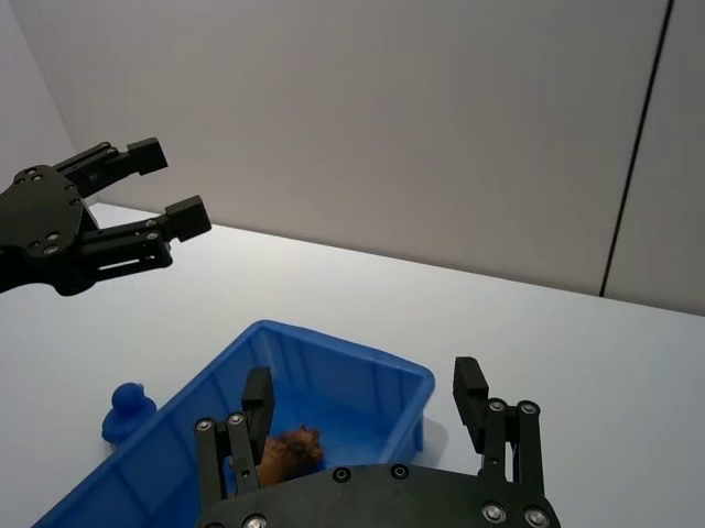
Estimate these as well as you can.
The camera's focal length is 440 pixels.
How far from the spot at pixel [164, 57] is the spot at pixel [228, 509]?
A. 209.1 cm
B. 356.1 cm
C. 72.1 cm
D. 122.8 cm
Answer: C.
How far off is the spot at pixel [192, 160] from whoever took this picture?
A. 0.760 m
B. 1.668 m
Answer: A.
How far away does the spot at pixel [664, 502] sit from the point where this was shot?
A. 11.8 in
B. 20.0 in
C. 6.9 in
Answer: A.
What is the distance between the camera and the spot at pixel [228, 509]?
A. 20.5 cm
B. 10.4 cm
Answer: B.
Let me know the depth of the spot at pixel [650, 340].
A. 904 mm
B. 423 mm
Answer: B.
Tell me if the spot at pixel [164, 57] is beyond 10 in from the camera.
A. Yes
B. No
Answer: A.
